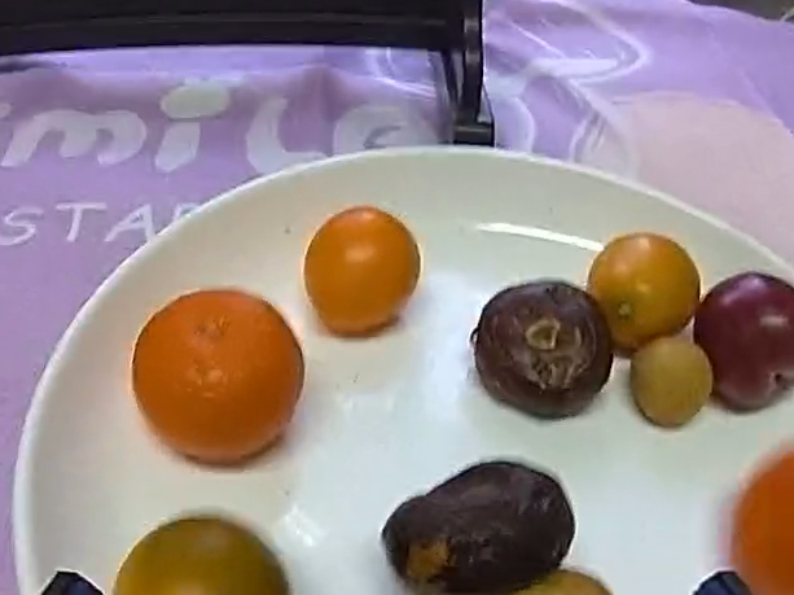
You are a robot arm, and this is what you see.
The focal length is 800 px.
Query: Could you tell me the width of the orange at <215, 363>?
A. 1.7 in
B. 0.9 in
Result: A.
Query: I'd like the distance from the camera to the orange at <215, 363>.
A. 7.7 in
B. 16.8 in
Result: A.
